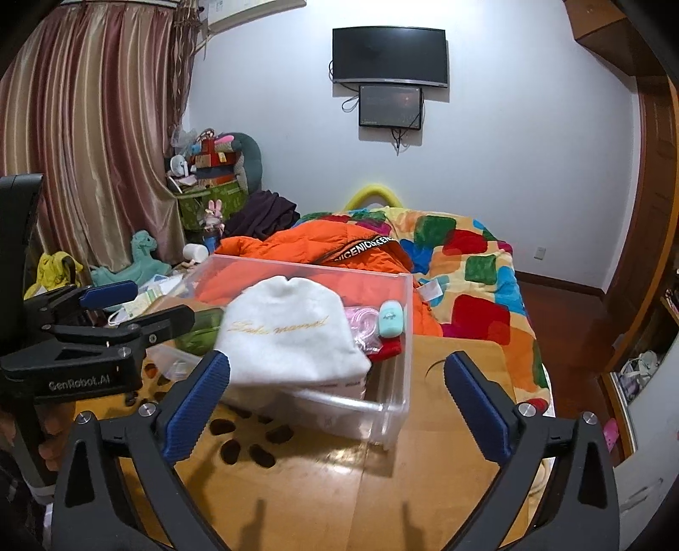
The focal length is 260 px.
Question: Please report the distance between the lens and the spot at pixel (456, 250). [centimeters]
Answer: I'd say 75.8 centimeters.

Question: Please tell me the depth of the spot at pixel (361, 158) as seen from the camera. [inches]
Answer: I'd say 63.6 inches.

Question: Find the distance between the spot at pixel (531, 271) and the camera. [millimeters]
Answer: Maybe 1619 millimeters.

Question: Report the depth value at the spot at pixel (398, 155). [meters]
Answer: Around 1.533 meters.

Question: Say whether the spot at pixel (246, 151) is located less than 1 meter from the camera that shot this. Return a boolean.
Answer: false

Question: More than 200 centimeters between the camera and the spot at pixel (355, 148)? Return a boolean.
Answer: false

